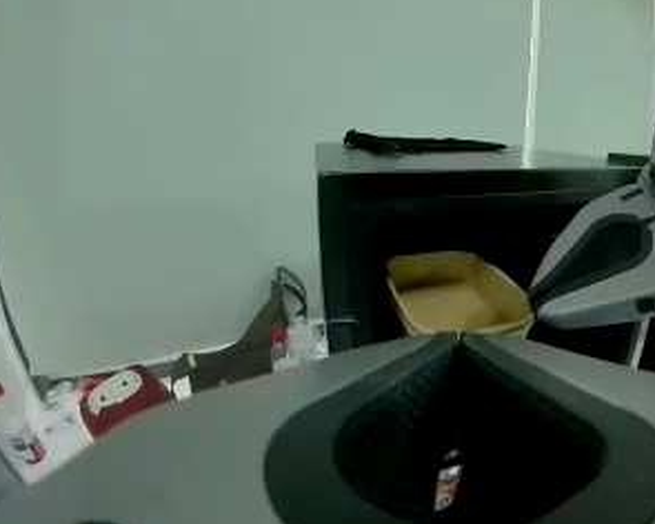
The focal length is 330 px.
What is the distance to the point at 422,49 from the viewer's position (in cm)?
90.8

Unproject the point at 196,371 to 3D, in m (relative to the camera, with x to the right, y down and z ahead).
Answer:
(-0.285, 0.239, 0.774)

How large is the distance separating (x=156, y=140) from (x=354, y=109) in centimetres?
53.1

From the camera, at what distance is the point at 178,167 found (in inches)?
32.85

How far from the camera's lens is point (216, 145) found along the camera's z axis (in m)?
0.85

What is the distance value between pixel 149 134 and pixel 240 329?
570 mm

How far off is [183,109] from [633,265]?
0.91 m

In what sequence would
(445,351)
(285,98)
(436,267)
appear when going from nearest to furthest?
(445,351) → (436,267) → (285,98)

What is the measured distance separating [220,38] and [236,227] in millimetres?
480

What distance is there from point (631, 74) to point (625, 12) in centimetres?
45.1

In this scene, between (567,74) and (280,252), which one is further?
(567,74)

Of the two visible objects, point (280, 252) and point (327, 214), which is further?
point (280, 252)

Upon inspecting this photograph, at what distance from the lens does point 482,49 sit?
97.4cm

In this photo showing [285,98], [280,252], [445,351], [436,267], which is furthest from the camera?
[280,252]

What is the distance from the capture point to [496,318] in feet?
1.07

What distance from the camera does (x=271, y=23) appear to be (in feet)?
2.49

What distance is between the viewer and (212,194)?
34.90 inches

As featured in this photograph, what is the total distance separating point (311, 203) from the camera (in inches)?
38.77

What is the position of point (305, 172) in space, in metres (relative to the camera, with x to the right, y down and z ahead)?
(-0.069, -0.246, 0.946)

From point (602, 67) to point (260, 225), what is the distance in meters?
1.98

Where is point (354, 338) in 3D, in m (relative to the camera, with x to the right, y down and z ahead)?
(0.019, 0.059, 0.271)

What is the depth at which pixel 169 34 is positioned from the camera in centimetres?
70.1

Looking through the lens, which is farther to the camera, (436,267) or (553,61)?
(553,61)
